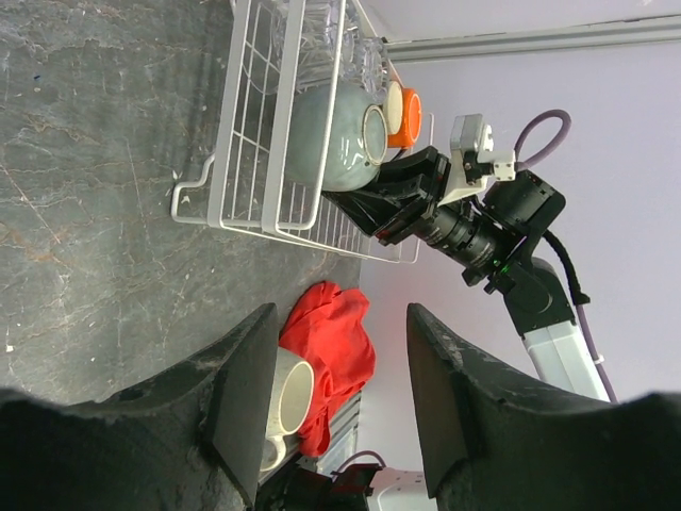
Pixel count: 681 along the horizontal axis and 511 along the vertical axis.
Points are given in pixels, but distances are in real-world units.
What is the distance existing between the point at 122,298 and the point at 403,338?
641 millimetres

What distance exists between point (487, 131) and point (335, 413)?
22.88 inches

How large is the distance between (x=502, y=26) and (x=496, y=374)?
836mm

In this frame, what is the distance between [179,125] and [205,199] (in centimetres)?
7.5

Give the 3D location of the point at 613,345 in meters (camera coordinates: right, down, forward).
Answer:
(0.476, 0.162, 0.735)

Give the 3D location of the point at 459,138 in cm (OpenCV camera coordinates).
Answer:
(9.5, -9.9, 35.2)

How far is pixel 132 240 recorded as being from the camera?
33.3cm

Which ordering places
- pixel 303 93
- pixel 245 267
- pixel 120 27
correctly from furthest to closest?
1. pixel 245 267
2. pixel 303 93
3. pixel 120 27

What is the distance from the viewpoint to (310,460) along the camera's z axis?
26.30 inches

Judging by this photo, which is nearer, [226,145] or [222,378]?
[222,378]

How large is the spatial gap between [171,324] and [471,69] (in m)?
0.739

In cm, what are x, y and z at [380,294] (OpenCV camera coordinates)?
(7.1, 8.4, 89.0)

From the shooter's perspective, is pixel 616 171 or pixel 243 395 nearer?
pixel 243 395

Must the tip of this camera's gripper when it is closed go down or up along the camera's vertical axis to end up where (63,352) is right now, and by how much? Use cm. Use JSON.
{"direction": "down", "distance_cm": 5.0}

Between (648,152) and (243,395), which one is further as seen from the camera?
(648,152)

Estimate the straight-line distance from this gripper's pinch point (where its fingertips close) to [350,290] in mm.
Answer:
646

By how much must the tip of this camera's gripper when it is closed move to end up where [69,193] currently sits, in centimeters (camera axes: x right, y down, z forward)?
(-18.8, -6.1, 13.3)

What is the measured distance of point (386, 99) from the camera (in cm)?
49.5

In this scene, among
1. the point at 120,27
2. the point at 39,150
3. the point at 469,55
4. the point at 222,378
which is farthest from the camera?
the point at 469,55

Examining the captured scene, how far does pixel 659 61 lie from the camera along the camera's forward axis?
70.1 centimetres

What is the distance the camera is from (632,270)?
0.721 metres

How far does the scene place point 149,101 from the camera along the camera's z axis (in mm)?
334

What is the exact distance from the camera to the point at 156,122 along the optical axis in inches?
13.55

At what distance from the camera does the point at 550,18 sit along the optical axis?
0.710 metres

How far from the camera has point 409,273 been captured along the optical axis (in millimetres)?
867

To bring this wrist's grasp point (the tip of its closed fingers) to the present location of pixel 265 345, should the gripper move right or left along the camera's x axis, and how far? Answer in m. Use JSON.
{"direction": "left", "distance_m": 0.021}

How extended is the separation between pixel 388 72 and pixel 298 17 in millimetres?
169
